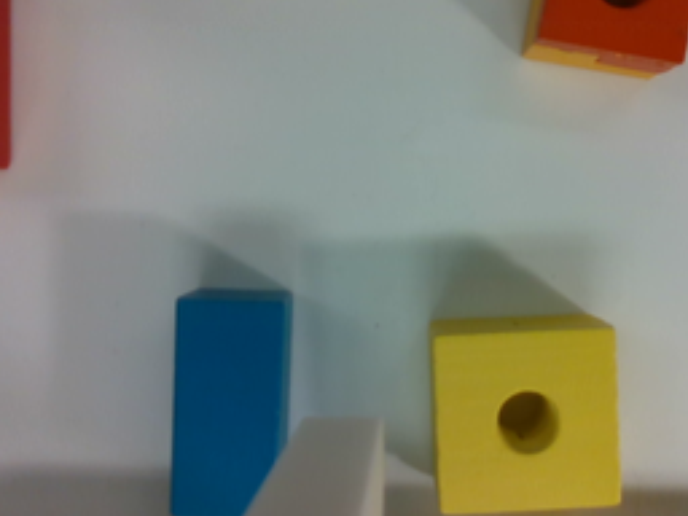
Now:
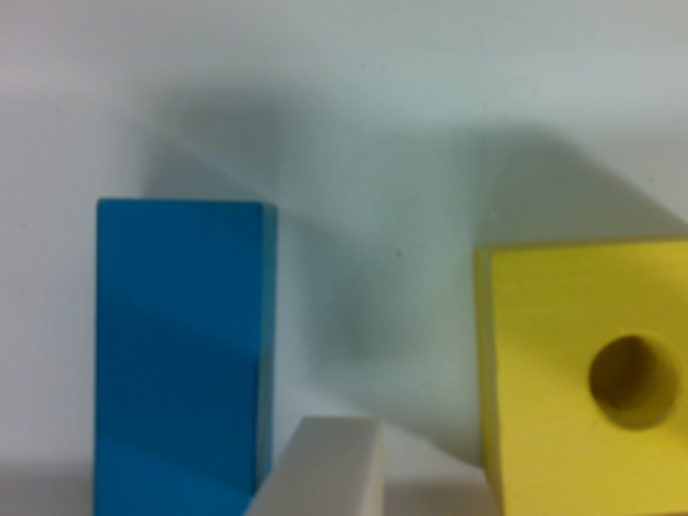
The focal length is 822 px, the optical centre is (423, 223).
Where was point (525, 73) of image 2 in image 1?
[466, 201]
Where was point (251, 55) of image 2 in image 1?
[276, 187]
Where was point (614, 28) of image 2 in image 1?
[528, 170]
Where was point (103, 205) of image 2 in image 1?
[181, 301]
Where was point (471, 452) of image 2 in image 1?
[426, 464]
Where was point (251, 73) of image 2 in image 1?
[275, 200]
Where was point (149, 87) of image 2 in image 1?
[205, 209]
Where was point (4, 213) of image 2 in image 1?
[103, 295]
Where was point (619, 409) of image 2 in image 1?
[522, 438]
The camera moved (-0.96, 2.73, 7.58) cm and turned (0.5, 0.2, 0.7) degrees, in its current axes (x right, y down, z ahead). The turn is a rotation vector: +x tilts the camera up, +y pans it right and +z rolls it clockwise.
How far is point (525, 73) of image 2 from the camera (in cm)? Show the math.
Match in image 1: (466, 201)
Lens distortion: small
With the camera's turn undone = (466, 201) rotated by (-0.5, -0.2, -0.7) degrees = (463, 208)
Disparity in y = 208 − 73 = 135 px
Pixels from centre = 208 − 223 = -15 px
Depth = (focal length × move down − pixels from centre × move ahead) ÷ disparity = (822 × 2.73 − (-15) × 7.58) ÷ 135 = (2244.06 − (-113.7)) ÷ 135 = 2357.76 ÷ 135 = 17.5 cm
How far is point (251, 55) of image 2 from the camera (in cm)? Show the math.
Match in image 1: (276, 187)
Lens distortion: small
With the camera's turn undone = (276, 187) rotated by (-0.5, -0.2, -0.7) degrees = (273, 196)
Disparity in y = 196 − 55 = 141 px
Pixels from centre = 196 − 223 = -27 px
Depth = (focal length × move down − pixels from centre × move ahead) ÷ disparity = (822 × 2.73 − (-27) × 7.58) ÷ 141 = (2244.06 − (-204.66)) ÷ 141 = 2448.72 ÷ 141 = 17.4 cm
